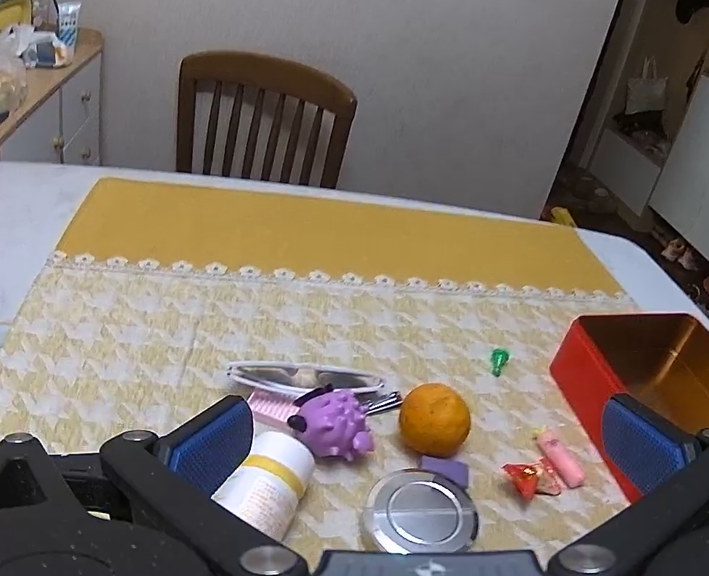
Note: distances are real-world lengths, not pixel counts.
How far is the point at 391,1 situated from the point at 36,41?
81.9 centimetres

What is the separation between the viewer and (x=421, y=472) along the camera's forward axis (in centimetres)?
35.7

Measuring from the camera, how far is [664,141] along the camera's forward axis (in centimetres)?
265.6

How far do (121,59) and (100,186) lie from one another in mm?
721

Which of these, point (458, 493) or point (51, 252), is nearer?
point (458, 493)

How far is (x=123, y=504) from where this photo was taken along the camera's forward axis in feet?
0.295

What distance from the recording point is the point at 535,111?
4.599 feet

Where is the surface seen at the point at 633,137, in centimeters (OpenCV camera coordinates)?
(162.1, -89.1, 280.1)

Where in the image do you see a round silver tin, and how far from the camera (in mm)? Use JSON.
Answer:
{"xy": [422, 514], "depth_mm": 329}

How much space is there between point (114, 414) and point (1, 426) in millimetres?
95

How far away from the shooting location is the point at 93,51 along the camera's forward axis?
1040 mm

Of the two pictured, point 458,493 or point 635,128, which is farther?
point 635,128

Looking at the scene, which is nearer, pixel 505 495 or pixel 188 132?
pixel 505 495

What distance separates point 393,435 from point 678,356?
362mm

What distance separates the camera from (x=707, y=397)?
49.2cm

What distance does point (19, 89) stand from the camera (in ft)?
2.341

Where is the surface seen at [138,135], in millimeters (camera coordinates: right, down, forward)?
(-564, -383, 1282)

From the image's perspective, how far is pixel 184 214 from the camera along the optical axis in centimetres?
61.5

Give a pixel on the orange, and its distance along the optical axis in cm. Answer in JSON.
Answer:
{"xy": [435, 419], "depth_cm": 37.4}
